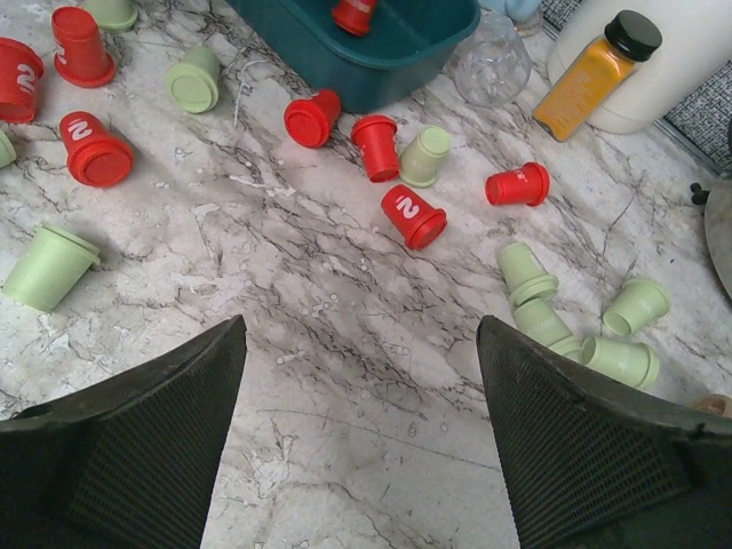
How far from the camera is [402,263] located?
1.076 ft

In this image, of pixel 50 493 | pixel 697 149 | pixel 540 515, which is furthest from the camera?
pixel 697 149

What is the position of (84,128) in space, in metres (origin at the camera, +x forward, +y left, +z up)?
(0.269, 0.172, 0.090)

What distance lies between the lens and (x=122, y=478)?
7.6cm

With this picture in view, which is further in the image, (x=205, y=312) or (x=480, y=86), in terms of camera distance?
(x=480, y=86)

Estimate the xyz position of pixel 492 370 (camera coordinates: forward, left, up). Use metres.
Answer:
(0.131, -0.036, -0.027)

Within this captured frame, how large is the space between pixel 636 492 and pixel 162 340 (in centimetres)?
25.5

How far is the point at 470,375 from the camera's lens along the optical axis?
12.06 inches

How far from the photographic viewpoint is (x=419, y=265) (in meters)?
0.33

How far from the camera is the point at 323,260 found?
1.020ft

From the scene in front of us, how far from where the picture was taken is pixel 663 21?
14.20 inches

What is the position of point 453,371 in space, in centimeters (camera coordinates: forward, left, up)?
(30.4, -5.8, -6.4)

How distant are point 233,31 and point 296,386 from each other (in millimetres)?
300

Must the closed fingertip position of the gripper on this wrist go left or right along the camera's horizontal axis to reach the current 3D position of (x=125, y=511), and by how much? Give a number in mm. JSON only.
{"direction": "left", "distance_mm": 37}

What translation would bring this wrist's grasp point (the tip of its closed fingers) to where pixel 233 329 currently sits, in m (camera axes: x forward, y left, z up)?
(-0.013, 0.035, 0.002)

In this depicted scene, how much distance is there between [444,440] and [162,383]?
0.23m

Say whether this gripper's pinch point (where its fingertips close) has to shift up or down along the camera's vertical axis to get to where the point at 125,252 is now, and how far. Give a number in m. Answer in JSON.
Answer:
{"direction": "up", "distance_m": 0.033}

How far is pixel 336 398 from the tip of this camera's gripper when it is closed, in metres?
0.14

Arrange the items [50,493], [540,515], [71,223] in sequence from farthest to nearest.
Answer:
[71,223], [540,515], [50,493]

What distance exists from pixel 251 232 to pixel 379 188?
10.6 cm

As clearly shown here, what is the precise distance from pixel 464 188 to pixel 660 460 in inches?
13.26

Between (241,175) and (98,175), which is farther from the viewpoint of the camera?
(241,175)

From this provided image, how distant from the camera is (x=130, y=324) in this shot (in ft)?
0.85

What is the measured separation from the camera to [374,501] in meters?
0.26

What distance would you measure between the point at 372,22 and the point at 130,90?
0.23 meters

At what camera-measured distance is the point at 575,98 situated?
1.294ft

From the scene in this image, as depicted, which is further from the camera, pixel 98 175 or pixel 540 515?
pixel 98 175
